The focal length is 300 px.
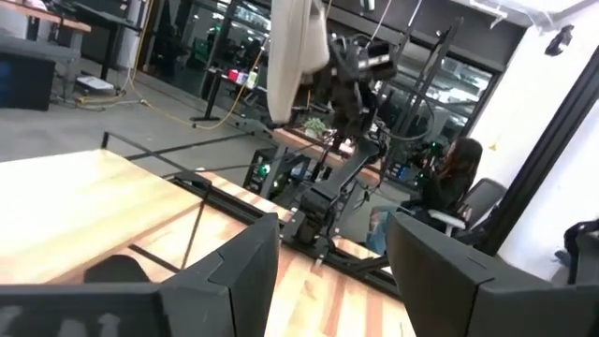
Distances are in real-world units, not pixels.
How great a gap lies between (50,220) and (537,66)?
18.634ft

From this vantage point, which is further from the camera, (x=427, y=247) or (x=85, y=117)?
(x=85, y=117)

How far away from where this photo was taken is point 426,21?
182.12 inches

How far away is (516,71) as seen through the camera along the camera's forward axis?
4.57m

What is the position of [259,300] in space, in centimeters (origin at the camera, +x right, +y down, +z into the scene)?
(-1.1, 3.3, 7.8)

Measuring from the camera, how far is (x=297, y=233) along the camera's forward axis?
0.74 meters

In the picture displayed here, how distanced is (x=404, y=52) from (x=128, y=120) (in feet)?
13.23

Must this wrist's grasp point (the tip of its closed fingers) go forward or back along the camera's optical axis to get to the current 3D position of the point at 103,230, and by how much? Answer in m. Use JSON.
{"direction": "forward", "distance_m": 0.225}

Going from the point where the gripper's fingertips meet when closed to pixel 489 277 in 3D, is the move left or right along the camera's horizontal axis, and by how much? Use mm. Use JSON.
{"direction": "right", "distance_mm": 27}

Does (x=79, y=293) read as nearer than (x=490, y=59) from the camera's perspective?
Yes

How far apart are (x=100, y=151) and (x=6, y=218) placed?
0.717 feet

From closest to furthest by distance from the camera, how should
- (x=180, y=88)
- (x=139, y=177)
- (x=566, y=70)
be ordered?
(x=139, y=177) < (x=566, y=70) < (x=180, y=88)

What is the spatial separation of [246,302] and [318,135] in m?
2.25

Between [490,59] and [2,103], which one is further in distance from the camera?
[490,59]

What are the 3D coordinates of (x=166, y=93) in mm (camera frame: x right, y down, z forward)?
(-2315, -1327, 5117)

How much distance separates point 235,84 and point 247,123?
0.63 m

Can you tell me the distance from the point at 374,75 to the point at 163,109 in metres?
4.41

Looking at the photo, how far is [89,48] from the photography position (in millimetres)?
4034

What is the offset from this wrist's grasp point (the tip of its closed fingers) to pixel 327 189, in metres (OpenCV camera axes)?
(0.049, 0.024, 0.621)

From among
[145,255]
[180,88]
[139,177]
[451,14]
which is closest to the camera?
[139,177]

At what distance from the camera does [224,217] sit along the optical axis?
2.478 feet

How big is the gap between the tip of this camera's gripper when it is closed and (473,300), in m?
0.06

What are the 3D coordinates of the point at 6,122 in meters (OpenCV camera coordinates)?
(-2.362, -0.392, 2.393)

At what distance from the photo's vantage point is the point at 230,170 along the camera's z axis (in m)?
3.30

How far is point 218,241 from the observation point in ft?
2.15

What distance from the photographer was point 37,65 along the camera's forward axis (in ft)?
8.78

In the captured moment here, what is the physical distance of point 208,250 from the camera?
61.6cm
